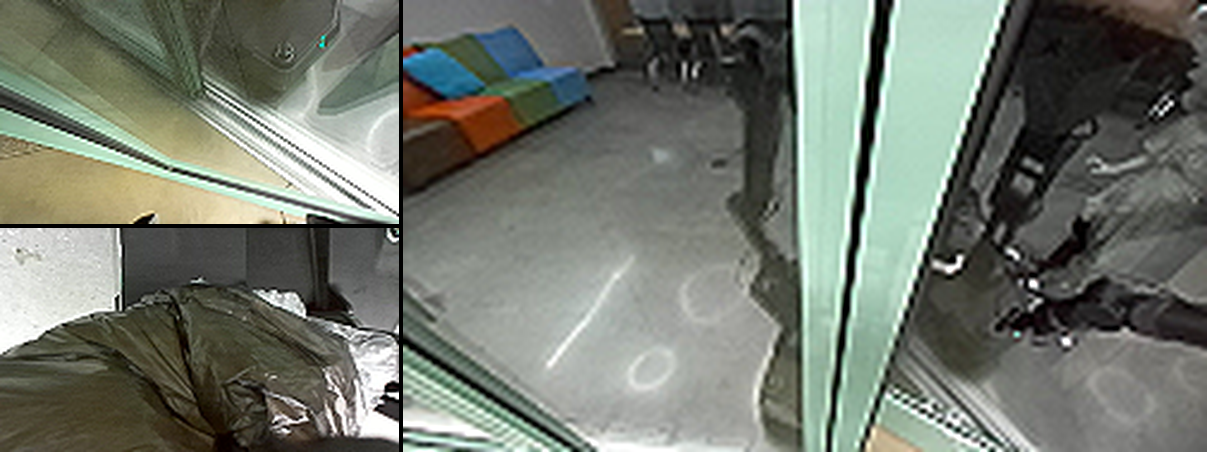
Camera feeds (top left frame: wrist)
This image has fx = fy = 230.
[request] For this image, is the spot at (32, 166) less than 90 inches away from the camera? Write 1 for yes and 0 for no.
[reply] 1
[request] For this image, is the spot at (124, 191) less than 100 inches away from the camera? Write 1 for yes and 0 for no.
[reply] 1
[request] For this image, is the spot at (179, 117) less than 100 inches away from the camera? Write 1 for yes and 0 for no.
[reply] 1
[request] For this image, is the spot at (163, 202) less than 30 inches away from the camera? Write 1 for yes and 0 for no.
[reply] 0
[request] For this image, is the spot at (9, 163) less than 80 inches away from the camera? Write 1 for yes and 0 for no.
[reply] 1
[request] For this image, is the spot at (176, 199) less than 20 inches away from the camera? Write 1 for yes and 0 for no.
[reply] 0
